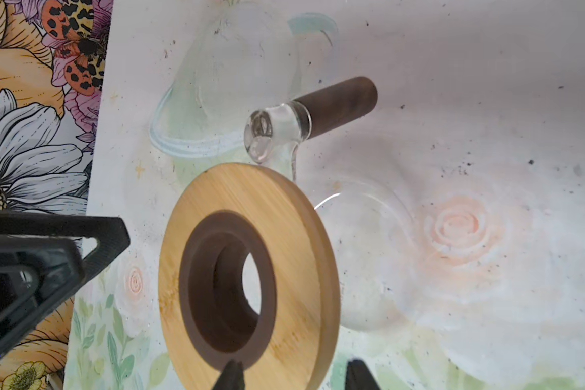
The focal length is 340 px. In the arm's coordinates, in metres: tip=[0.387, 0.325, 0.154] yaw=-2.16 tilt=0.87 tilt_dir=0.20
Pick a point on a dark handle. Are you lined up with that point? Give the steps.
Dark handle: pixel (344, 101)
Going straight down, the gripper lands at: (330, 356)
Offset right in the picture ≈ -0.027 m, after correcting for the viewing angle (in raw pixels, the point is right of the landing spot)
Offset up in the picture ≈ 0.101 m
Picture right, in the arm's axes = (cos(yaw), sin(yaw)) = (cos(-2.16), sin(-2.16)) = (-0.556, -0.831)
Picture up, in the arm's axes = (-sin(yaw), cos(yaw)) = (0.831, -0.556)
Move = offset right · picture right + offset up · picture up = -0.027 · (-0.556, -0.831) + 0.101 · (0.831, -0.556) = (0.099, -0.034) m
New position = tip + move = (0.387, 0.325) + (0.099, -0.034) = (0.486, 0.291) m
Distance to move = √(0.099² + (-0.034)²) = 0.105 m
Lined up (within 0.02 m)? 0.105 ≥ 0.02, so no
